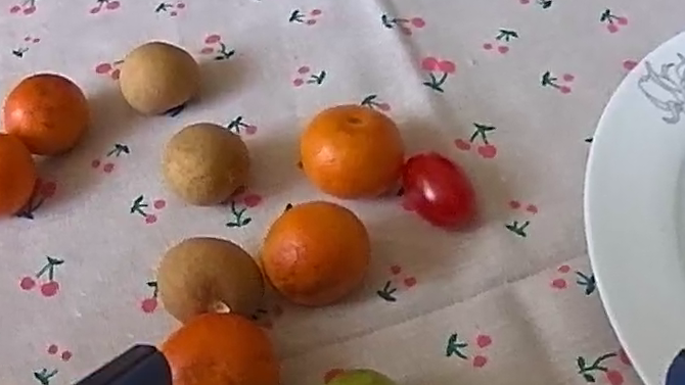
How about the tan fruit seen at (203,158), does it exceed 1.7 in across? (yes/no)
No
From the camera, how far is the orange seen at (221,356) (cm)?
Around 18.5 cm
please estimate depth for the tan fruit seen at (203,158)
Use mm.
Around 229 mm
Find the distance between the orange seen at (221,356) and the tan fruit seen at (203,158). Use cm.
Around 7.0 cm
